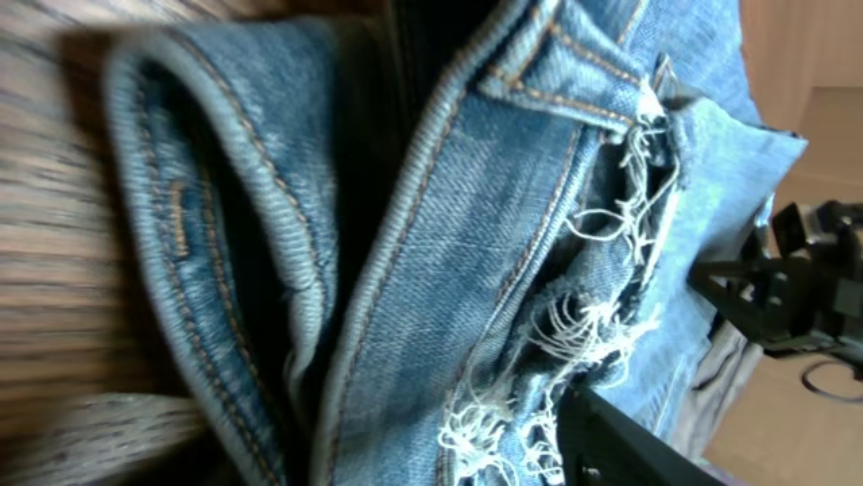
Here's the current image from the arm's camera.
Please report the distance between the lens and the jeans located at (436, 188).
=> 6.9 centimeters
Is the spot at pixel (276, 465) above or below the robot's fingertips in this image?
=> below
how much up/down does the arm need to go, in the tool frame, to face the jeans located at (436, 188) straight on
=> 5.0 centimeters up
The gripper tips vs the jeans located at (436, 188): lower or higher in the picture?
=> lower
